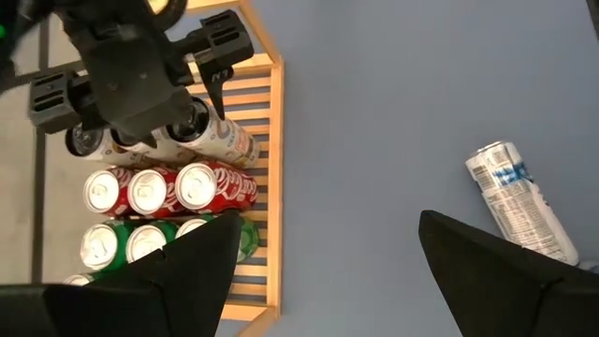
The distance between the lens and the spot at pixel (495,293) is 7.1 centimeters.
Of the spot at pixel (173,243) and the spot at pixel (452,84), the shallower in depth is the spot at pixel (173,243).
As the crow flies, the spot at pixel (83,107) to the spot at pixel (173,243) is 22.2 centimeters.
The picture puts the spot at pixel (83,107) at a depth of 23.7 centimeters.
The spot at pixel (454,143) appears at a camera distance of 41.8 centimeters.
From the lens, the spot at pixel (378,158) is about 43.8 centimeters away.
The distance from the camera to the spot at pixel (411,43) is 45.5 centimeters.
